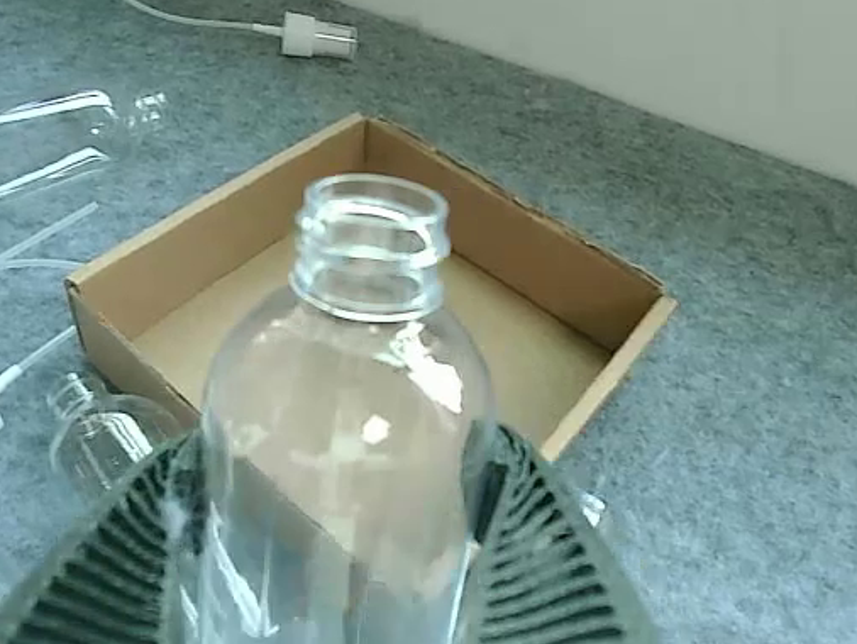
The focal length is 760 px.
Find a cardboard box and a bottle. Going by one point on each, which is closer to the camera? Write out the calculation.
Cardboard box: at (558, 314), depth ≈ 31.6 cm
Bottle: at (348, 400), depth ≈ 9.9 cm
Compare the depths: 9.9 < 31.6
Closer: bottle
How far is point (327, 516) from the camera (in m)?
0.100
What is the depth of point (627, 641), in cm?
7.9
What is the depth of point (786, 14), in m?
0.384
